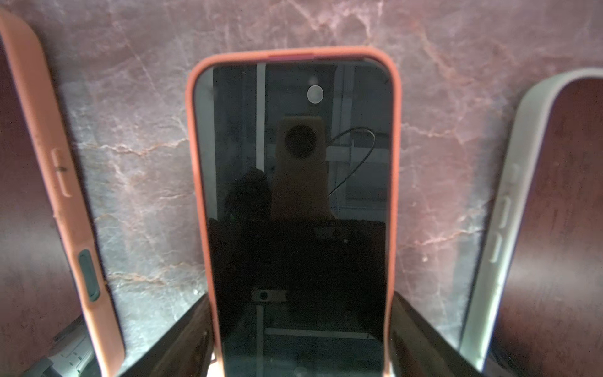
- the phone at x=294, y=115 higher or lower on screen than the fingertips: higher
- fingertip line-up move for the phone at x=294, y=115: left by 2mm, then up by 75mm
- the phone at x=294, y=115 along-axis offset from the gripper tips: 15mm
